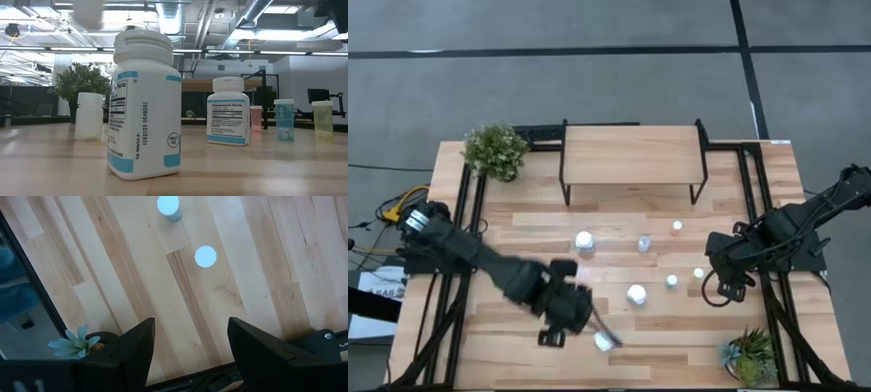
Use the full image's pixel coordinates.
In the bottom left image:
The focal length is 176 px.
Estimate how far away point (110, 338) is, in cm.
29.1
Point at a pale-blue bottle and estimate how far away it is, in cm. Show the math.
Position in the image: (204, 256)
Opposite edges: (194, 256), (216, 256)
Size in pixels = 216 − 194 = 22 px
Actual size ≈ 2.7 cm
Depth = focal length × actual size / size in pixels = 176 × 2.7 / 22 = 21.6 cm
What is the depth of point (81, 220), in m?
0.282
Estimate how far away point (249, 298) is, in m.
0.281
